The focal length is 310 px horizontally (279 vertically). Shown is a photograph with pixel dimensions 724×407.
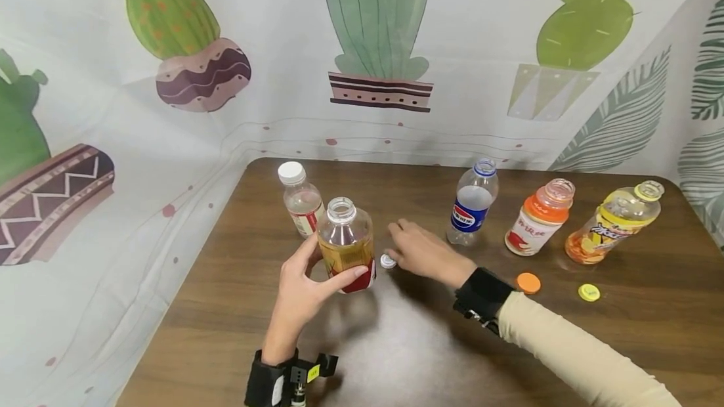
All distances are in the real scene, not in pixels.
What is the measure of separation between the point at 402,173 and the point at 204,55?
450 millimetres

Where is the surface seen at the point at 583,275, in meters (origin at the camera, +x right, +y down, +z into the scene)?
(0.403, 0.146, 0.545)

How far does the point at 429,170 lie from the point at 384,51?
0.323 meters

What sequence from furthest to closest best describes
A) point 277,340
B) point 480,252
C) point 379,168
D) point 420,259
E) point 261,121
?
point 379,168, point 261,121, point 480,252, point 420,259, point 277,340

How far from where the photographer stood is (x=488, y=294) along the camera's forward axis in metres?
0.373

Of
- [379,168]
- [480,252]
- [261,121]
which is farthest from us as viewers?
[379,168]

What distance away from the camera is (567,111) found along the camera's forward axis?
21.45 inches

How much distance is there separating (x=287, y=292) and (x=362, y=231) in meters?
0.120

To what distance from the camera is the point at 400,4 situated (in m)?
0.432

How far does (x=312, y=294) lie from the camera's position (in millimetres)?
377

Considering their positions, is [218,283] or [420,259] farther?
[218,283]

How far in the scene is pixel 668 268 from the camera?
533 millimetres

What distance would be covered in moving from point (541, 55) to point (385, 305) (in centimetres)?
51.9

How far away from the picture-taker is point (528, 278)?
532 millimetres

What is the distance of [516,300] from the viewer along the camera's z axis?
1.218 feet

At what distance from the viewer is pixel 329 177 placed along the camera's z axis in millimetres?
763

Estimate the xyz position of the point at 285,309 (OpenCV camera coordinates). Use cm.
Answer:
(-8.7, 13.6, 37.6)

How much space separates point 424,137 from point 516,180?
0.282m

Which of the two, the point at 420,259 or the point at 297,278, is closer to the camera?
the point at 297,278

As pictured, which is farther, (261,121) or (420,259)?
(261,121)

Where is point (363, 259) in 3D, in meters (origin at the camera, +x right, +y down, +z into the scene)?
(0.002, 0.075, 0.382)

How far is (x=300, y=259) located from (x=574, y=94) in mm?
537

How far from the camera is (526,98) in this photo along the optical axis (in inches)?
20.98
